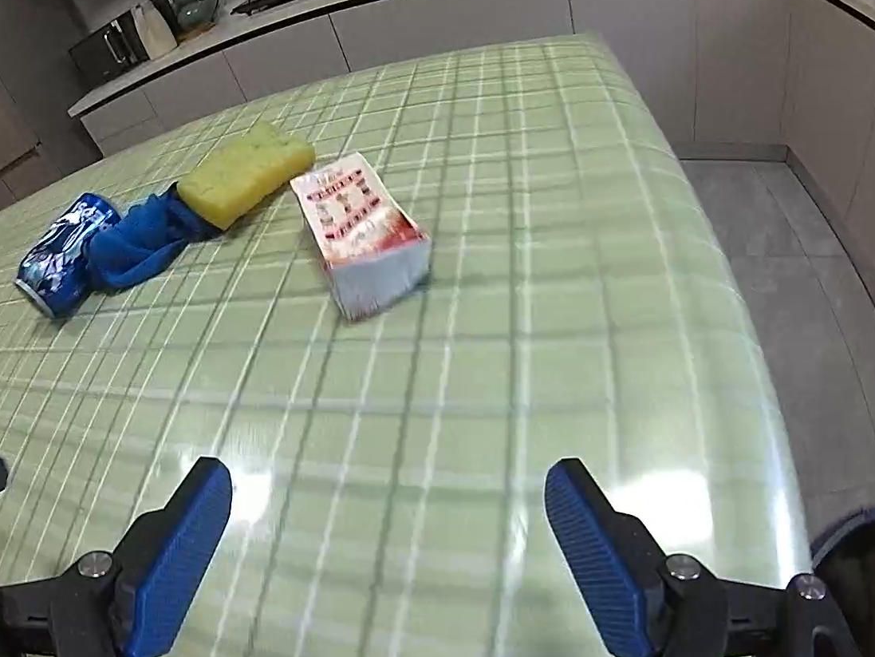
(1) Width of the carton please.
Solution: Something like 2.0 inches.
